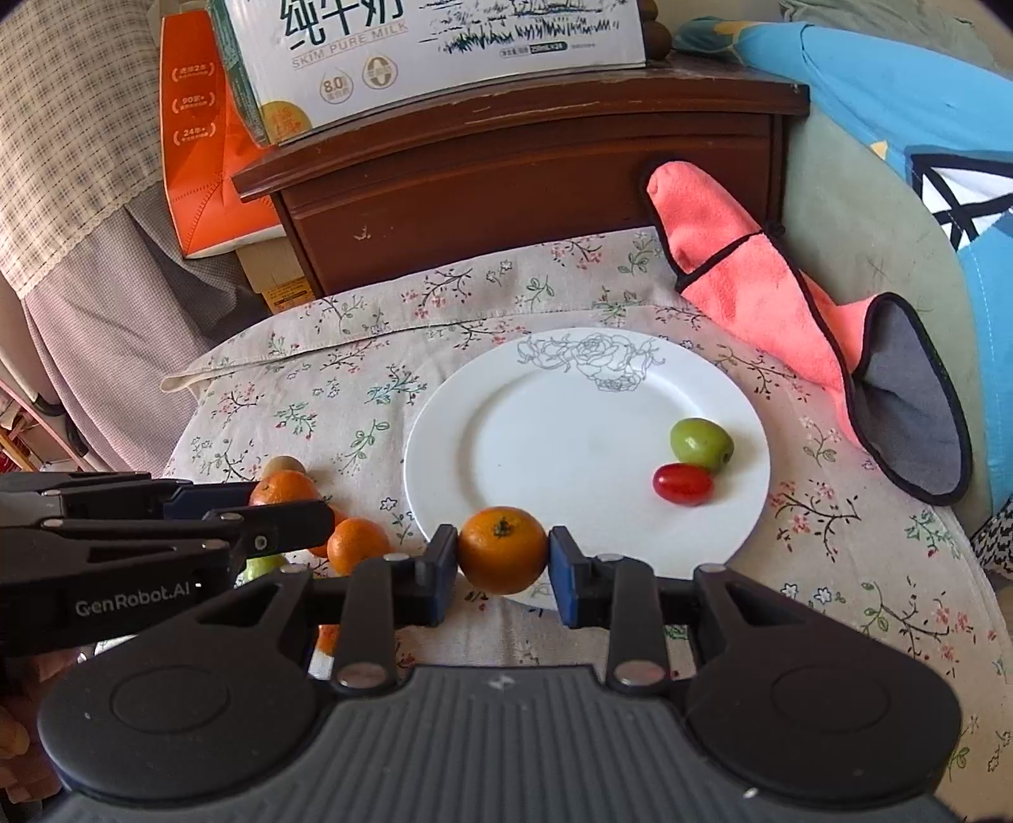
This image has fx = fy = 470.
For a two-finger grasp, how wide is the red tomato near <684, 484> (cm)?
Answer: The red tomato near <684, 484>: about 2.0 cm.
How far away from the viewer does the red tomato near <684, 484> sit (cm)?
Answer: That's 21.9 cm.
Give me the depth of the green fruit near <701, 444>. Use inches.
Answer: Somewhere near 8.9 in.
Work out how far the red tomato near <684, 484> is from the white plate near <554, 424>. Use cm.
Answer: Looks like 9.1 cm.
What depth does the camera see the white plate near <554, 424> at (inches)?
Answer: Approximately 11.1 in.
